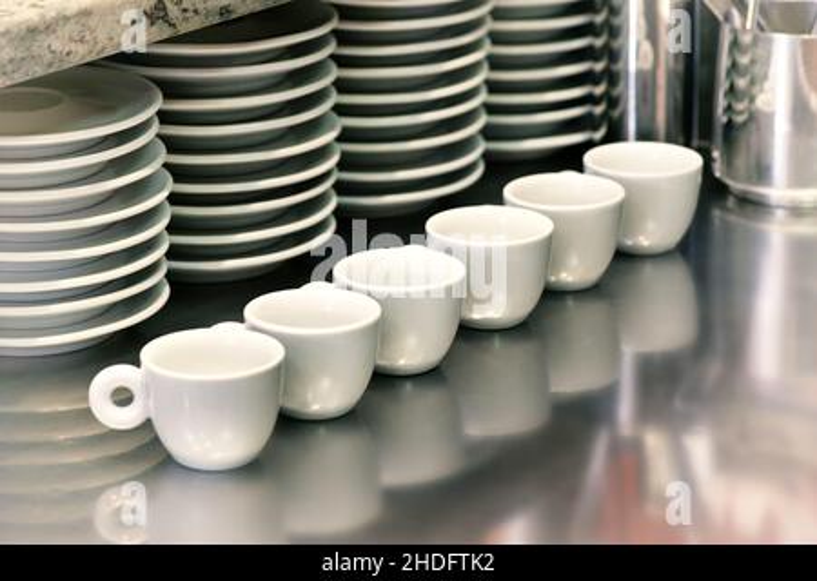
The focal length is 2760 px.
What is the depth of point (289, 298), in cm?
128.1
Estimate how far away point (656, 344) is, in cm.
134.7
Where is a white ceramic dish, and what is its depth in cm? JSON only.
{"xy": [233, 73], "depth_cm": 137.4}
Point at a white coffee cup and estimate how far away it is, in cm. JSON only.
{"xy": [200, 394], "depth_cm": 117.8}
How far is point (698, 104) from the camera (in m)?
1.632
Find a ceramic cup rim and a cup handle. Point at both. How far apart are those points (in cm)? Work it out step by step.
Ceramic cup rim: at (215, 376), depth ≈ 117.7 cm
Cup handle: at (109, 405), depth ≈ 122.0 cm
Offset across the image ≈ 5.2 cm
Depth offset = 122.0 - 117.7 = 4.3 cm
Distance = sqrt(offset across the image^2 + depth offset^2) = sqrt(5.2^2 + 4.3^2) = 6.7 cm
